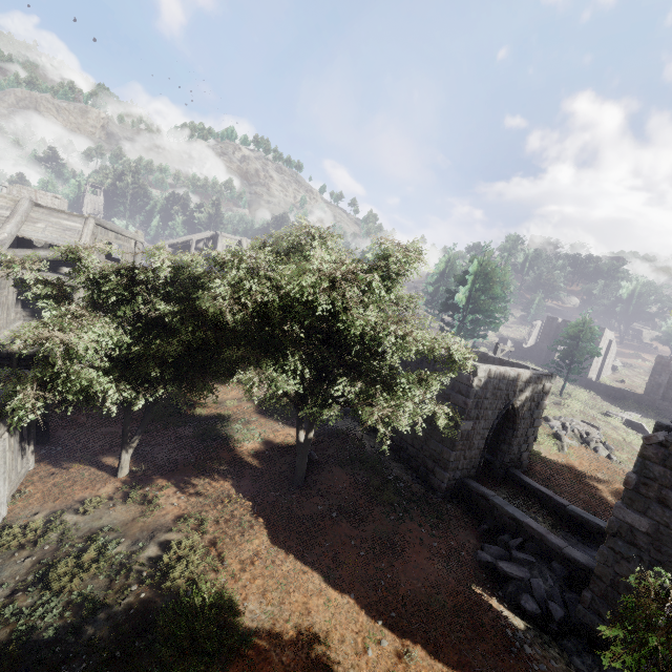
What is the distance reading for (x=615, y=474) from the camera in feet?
59.1

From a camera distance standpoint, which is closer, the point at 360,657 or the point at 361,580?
the point at 360,657

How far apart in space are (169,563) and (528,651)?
339 inches

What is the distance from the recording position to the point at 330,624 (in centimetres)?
724

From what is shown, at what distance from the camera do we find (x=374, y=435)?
51.8 feet

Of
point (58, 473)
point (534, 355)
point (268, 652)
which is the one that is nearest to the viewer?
point (268, 652)

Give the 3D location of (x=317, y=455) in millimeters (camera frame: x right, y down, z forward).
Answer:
(-710, 4603, 12977)

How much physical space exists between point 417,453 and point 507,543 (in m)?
4.14

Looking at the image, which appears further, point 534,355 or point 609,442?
point 534,355

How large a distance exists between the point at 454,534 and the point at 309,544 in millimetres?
5058

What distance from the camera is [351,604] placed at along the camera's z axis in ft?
25.5

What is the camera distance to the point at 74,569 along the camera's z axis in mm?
7770

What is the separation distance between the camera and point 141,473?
1134cm

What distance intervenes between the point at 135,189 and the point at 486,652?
96829 millimetres

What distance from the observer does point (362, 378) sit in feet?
29.9

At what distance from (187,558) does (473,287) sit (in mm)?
27049

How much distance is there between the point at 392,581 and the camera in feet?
28.0

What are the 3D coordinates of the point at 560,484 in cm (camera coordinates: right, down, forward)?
(1054, 699, 1580)

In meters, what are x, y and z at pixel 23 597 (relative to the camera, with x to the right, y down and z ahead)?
(-6.90, 5.78, 7.42)

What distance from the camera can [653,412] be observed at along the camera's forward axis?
32688 mm

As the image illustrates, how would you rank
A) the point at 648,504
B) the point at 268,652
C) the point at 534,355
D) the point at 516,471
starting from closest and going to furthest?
the point at 268,652 < the point at 648,504 < the point at 516,471 < the point at 534,355

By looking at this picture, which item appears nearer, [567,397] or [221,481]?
[221,481]

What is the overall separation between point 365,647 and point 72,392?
28.7 ft
